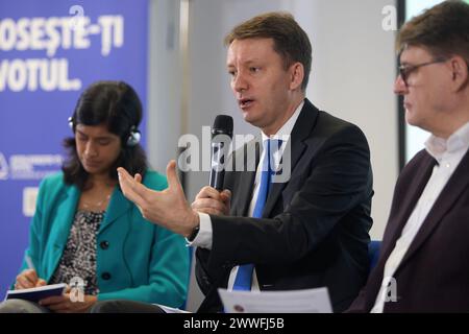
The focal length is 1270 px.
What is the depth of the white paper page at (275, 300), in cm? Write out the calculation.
Edge pixels: (221, 300), (330, 300)
Real size ≈ 18.2 cm
Size in the image = 330 − 221 = 109 px
Depth = focal length × real size ÷ size in the image = 1270 × 18.2 ÷ 109 = 212.1 cm
